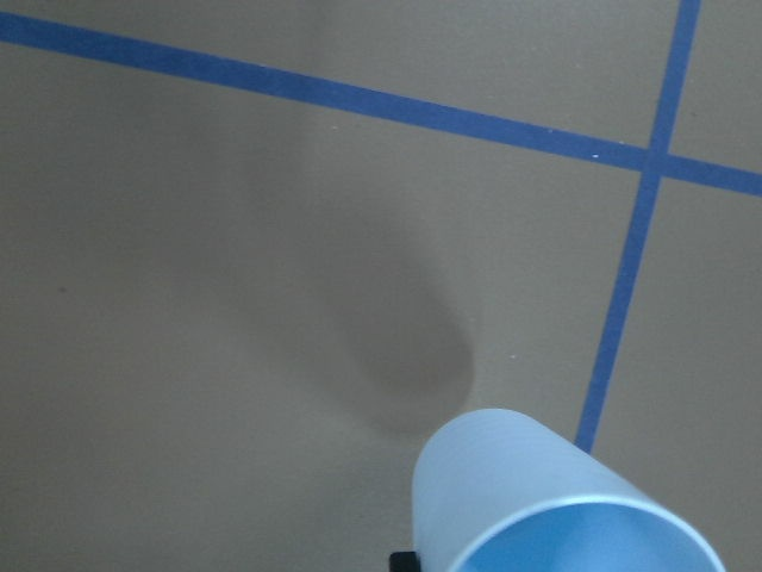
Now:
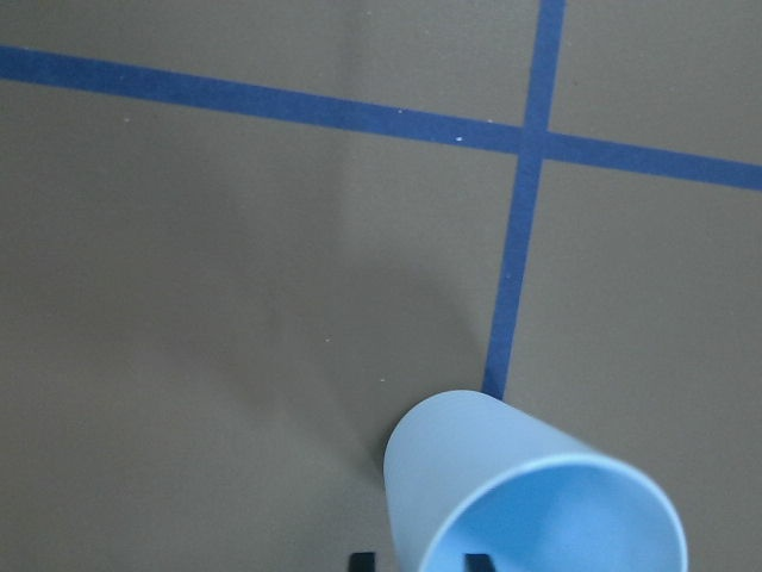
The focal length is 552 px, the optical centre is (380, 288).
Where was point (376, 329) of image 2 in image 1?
[512, 313]
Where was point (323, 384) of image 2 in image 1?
[464, 357]
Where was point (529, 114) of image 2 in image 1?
[654, 139]
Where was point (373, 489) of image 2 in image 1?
hidden
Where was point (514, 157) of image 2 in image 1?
[638, 174]
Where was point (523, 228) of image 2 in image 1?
[640, 234]
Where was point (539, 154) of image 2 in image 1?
[659, 172]
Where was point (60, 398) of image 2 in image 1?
[254, 354]
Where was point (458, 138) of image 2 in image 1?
[594, 155]
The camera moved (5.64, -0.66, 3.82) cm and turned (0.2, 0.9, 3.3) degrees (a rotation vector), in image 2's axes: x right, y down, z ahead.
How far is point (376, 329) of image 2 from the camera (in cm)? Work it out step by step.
Match in image 1: (512, 313)
Lens distortion: small
Corrected for the turn = (512, 313) rotated by (-0.2, -0.9, -3.3) degrees = (504, 307)
Parallax in x = 504 − 376 = 128 px
Pixels from centre = 504 − 380 = 124 px
Depth = (focal length × move right − pixels from centre × move ahead) ÷ parallax = (552 × 5.64 − 124 × 3.82) ÷ 128 = (3113.28 − 473.68) ÷ 128 = 2639.6 ÷ 128 = 20.6 cm
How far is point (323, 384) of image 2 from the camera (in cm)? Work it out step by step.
Match in image 1: (464, 357)
Lens distortion: small
Corrected for the turn = (464, 357) rotated by (-0.2, -0.9, -3.3) degrees = (459, 354)
Parallax in x = 459 − 323 = 136 px
Pixels from centre = 459 − 380 = 79 px
Depth = (focal length × move right − pixels from centre × move ahead) ÷ parallax = (552 × 5.64 − 79 × 3.82) ÷ 136 = (3113.28 − 301.78) ÷ 136 = 2811.5 ÷ 136 = 20.7 cm
